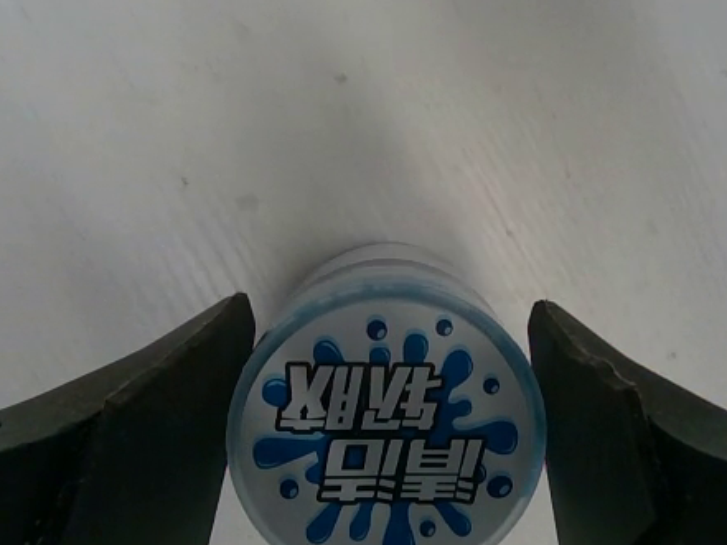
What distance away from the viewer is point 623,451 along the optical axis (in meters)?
0.081

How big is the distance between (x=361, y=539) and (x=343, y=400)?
1.11 inches

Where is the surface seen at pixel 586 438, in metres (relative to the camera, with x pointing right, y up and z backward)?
(0.035, -0.026, -0.099)

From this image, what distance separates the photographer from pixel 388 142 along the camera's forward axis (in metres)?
0.189

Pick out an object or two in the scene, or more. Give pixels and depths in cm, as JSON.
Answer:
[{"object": "blue-lidded jar", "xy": [381, 456], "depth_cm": 12.7}]

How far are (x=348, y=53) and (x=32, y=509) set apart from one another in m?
0.150

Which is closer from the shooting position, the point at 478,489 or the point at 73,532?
the point at 73,532

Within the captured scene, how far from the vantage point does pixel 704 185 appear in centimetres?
18.8

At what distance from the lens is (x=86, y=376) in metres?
0.101

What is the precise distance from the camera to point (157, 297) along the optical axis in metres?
0.199

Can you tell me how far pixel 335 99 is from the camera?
0.188 m

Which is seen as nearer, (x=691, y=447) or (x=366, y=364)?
(x=691, y=447)

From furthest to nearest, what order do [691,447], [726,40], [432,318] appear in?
[726,40]
[432,318]
[691,447]

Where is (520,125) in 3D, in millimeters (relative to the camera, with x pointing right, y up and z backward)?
(47, 44, -187)

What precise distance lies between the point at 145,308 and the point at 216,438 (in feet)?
0.281

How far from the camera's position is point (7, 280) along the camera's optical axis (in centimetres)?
19.9

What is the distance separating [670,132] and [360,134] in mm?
93

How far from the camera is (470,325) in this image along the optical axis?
0.122m
